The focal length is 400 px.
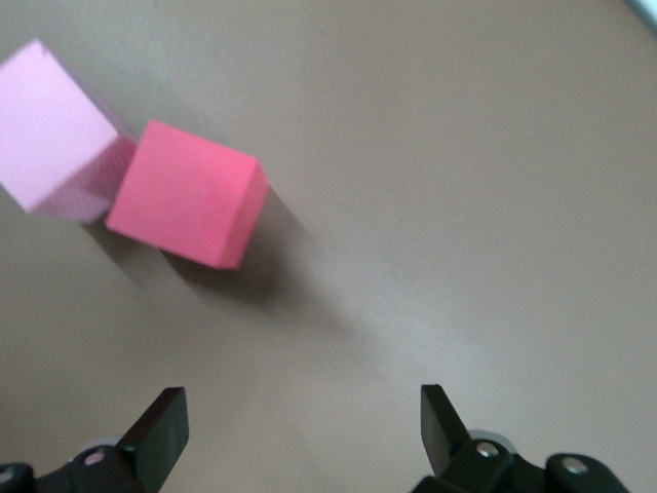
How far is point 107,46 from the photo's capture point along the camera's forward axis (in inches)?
10.13

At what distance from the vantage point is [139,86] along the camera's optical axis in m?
0.258

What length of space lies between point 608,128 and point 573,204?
0.202 ft

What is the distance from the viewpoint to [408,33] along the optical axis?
0.272 m

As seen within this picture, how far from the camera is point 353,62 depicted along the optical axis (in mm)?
269

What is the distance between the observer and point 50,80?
19.6cm

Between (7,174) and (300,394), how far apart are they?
0.658ft

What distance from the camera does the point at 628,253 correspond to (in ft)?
0.906

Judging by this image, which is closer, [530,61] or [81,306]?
[81,306]

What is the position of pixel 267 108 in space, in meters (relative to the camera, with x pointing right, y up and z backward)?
(-0.042, 0.093, -0.263)

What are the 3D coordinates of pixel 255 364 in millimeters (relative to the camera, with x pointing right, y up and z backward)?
(-49, -74, -254)

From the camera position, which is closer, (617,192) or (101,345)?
(101,345)

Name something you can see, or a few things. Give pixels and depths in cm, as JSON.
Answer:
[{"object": "red block", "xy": [185, 195], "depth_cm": 19.7}]

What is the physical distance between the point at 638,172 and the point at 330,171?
21.9 centimetres

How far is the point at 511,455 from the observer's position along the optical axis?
10.3cm

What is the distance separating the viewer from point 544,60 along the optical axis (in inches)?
10.97

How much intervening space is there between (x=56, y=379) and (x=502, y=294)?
29.2 centimetres
